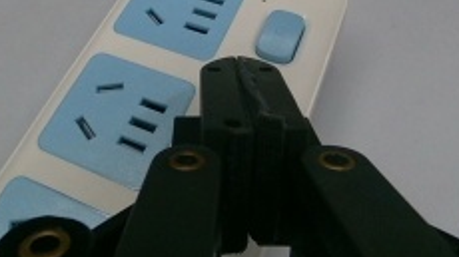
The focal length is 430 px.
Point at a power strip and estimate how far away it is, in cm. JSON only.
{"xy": [216, 2], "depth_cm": 13.9}
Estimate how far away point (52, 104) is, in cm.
12.3
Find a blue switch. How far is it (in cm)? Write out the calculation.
Position in the image: (278, 44)
Edge pixels: (261, 29), (298, 44)
Size in the image = sqrt((298 - 261)^2 + (44 - 29)^2) = 40 px
Actual size ≈ 1.2 cm
Distance = focal length * actual size / size in the image = 430 * 1.2 / 40 = 12.9 cm
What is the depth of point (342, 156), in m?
0.076
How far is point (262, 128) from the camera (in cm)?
7.9
